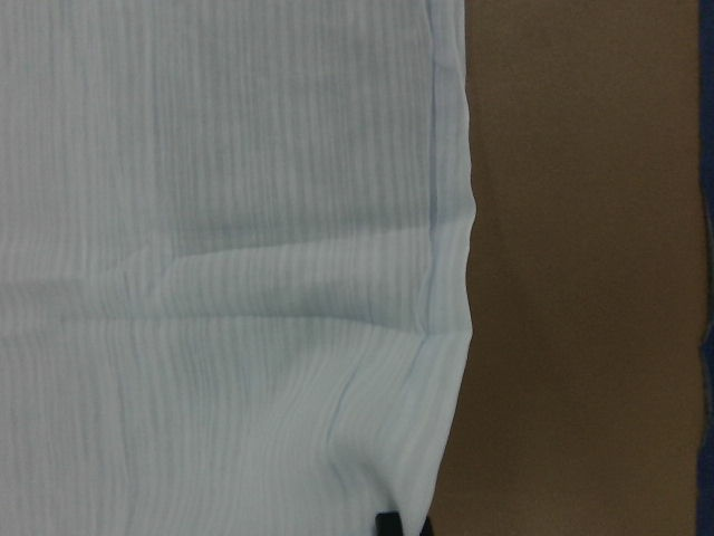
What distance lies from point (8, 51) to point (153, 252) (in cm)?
11.5

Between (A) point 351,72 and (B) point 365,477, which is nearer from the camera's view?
(B) point 365,477

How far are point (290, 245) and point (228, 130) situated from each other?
0.056 meters

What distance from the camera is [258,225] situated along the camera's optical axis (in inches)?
8.51

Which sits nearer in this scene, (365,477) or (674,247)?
(365,477)

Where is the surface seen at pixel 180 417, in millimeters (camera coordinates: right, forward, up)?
(-76, 220, -64)

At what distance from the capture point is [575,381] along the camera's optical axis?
0.664ft

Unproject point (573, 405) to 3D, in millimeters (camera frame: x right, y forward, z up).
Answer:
(85, 202, -55)

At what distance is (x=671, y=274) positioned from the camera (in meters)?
0.199

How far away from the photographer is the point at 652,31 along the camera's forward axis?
0.655ft

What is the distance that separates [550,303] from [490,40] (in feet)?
0.353

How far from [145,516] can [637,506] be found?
0.662 feet

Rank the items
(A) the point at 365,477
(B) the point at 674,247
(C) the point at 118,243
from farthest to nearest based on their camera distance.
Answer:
(C) the point at 118,243 → (B) the point at 674,247 → (A) the point at 365,477

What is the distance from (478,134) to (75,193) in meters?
0.174

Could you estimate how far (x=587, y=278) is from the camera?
202 millimetres

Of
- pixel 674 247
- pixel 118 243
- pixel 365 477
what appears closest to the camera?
pixel 365 477

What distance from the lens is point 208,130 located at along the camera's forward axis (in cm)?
21.9

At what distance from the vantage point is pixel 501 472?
0.674ft

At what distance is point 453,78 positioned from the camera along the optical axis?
8.15 inches

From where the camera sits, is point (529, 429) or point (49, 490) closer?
point (529, 429)

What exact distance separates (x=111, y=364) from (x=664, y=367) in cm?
22.7

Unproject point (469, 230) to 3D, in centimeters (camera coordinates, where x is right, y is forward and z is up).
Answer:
(4.4, 20.7, 1.4)

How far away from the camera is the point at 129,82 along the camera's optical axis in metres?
0.223
